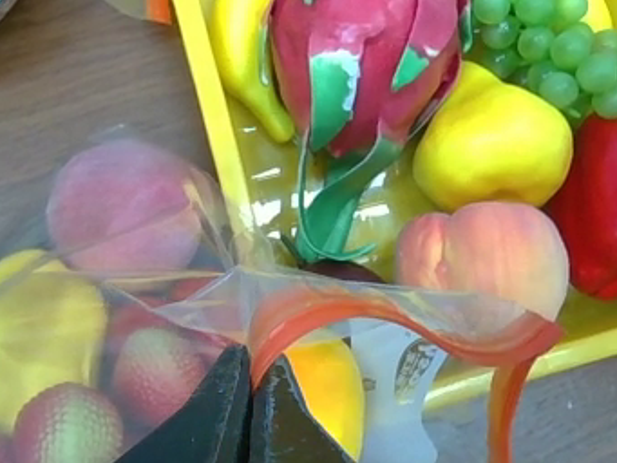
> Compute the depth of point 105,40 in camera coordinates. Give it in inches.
I'd say 15.1 in.
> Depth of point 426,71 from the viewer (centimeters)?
It's roughly 31.7 cm from the lens.
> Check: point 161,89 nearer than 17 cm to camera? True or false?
false
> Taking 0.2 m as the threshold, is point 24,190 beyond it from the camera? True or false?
true
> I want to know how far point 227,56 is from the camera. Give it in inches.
Around 14.0 in.
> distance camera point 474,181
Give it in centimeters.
I'd say 33.3 cm.
